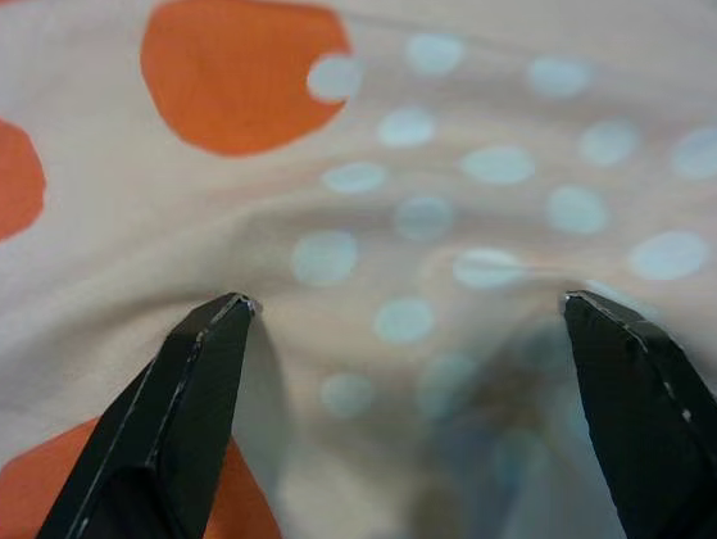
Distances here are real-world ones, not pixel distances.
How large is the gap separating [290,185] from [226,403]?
2.09 inches

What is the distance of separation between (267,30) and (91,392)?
0.086m

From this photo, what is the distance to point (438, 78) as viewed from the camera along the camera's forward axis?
0.378 ft

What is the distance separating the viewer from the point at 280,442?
0.109 meters

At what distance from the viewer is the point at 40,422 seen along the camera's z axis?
0.106 meters

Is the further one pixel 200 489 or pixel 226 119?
pixel 226 119

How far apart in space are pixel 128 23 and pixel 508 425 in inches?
4.81

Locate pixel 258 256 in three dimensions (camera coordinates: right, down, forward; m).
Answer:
(-0.022, -0.003, 0.118)

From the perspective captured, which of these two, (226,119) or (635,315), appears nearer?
(635,315)

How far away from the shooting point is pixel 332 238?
0.118 metres

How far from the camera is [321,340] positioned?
11.5 centimetres

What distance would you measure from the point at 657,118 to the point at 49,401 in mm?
146

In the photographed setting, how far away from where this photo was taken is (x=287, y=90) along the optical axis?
11.9 centimetres

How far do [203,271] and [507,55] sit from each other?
0.083 meters

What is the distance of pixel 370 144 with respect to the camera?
12.3 cm

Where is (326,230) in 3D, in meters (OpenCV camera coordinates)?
(-0.007, -0.009, 0.118)

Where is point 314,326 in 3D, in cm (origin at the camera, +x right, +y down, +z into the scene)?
(-0.9, 1.2, 11.5)

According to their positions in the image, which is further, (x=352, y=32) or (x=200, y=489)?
(x=352, y=32)

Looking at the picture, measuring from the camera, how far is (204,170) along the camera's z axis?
0.415 feet

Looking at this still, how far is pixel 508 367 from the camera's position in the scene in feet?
0.357

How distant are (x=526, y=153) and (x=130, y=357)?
103mm
